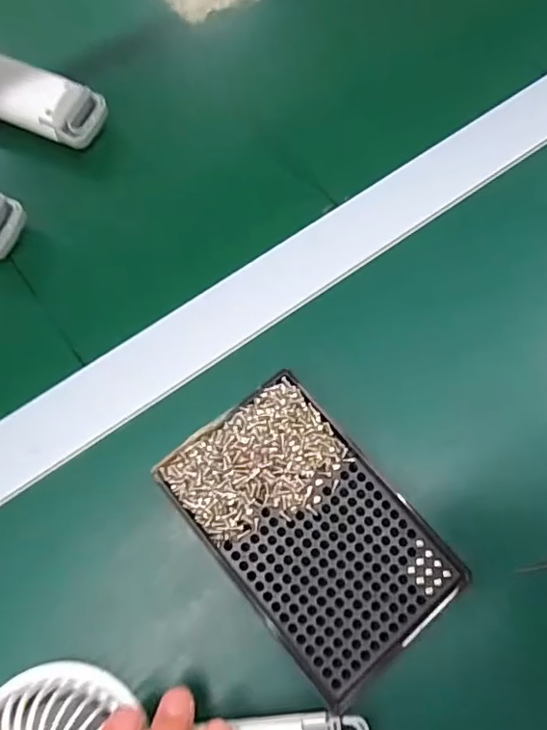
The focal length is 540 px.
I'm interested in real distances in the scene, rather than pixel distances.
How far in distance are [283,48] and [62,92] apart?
48.1 centimetres

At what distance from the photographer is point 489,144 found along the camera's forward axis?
36.1cm

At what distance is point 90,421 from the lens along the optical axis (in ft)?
0.990

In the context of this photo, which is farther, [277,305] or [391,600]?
[277,305]

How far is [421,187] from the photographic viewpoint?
1.160 ft

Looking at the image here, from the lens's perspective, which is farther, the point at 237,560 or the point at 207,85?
the point at 207,85

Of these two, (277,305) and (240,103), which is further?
(240,103)

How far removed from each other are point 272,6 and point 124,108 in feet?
0.755

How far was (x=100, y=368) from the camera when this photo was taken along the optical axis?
312mm

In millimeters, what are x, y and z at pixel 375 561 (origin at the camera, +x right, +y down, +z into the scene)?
(49, 96, 264)

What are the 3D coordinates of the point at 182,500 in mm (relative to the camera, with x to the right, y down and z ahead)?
(-45, 66, 266)

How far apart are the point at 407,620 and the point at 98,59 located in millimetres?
703

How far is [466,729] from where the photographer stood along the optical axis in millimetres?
307

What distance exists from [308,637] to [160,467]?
107mm

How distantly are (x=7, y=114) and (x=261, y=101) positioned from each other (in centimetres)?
46.7

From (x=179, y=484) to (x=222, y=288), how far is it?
12.2 centimetres

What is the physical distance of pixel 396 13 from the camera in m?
0.697

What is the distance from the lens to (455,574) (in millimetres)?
262

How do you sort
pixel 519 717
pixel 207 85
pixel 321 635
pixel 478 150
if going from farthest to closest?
pixel 207 85 → pixel 478 150 → pixel 519 717 → pixel 321 635

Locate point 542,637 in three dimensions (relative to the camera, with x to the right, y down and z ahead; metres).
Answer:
(0.154, 0.156, 0.311)

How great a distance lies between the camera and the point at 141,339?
31.9 cm

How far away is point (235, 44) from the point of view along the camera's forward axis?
71.2cm

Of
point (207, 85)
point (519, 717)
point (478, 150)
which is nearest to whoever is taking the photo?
point (519, 717)
